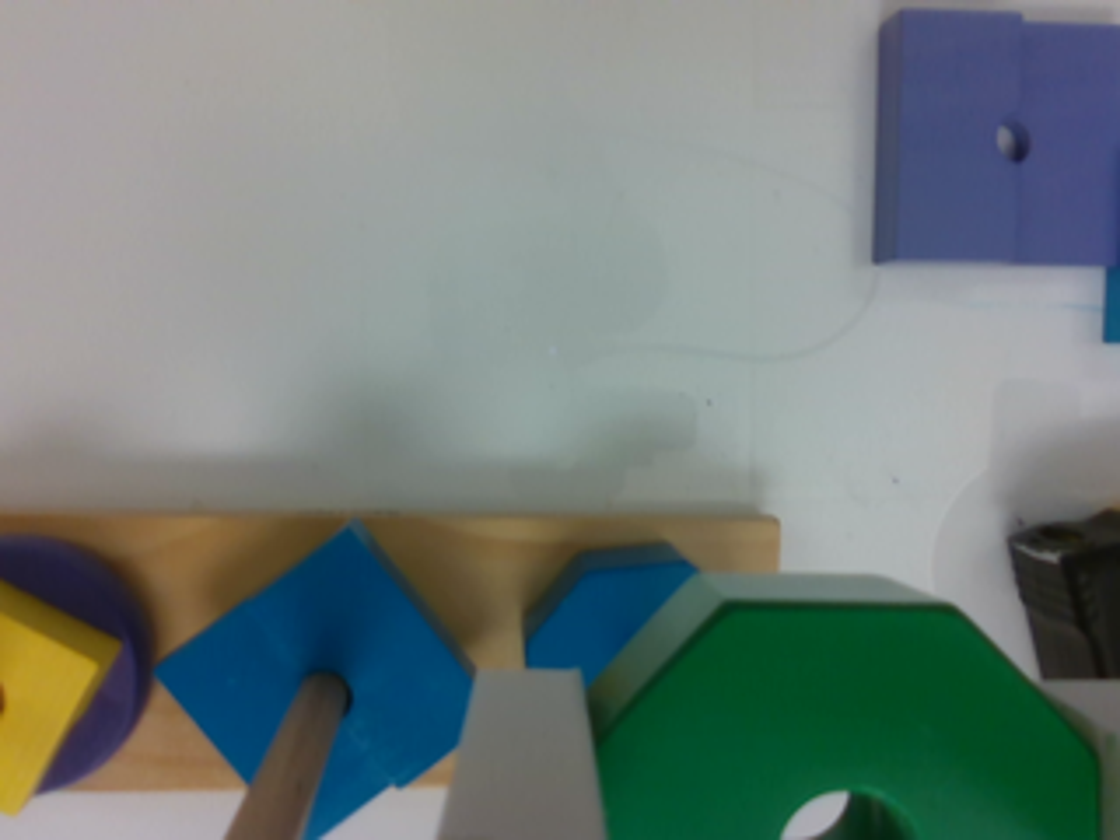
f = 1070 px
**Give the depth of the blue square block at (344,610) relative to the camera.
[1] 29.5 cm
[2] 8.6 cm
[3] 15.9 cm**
1

